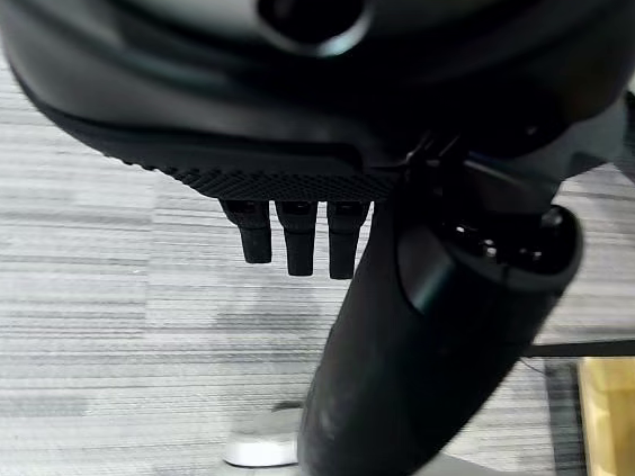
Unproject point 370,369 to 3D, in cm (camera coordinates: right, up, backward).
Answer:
(1.1, -2.8, -7.1)

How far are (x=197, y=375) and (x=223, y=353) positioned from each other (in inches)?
1.86

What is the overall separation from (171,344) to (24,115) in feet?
1.467

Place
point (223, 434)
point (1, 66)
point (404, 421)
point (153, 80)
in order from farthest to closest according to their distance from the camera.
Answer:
point (1, 66) > point (223, 434) > point (404, 421) > point (153, 80)

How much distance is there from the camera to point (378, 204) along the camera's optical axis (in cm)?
8.0

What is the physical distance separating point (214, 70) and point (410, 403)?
70mm

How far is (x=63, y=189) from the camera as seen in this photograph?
1.854 ft

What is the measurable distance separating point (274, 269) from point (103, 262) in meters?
0.260

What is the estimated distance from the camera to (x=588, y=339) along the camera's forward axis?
576mm

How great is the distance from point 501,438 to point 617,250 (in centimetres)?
42.0

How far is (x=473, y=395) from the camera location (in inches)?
2.53

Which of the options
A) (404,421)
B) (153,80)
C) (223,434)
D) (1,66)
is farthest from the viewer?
(1,66)

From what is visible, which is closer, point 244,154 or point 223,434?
point 244,154

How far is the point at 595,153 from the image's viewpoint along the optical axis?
0.063m

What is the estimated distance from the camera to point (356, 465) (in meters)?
0.089

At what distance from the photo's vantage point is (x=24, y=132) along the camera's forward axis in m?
0.583

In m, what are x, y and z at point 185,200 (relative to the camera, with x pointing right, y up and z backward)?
(-0.215, 0.059, -0.575)

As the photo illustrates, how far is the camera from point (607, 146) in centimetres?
6.4

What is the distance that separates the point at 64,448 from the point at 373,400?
1.979ft

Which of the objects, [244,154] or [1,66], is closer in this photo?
[244,154]

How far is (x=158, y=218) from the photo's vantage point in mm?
565

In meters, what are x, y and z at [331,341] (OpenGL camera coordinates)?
(0.004, -0.027, -0.087)

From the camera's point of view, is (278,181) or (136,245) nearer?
(278,181)
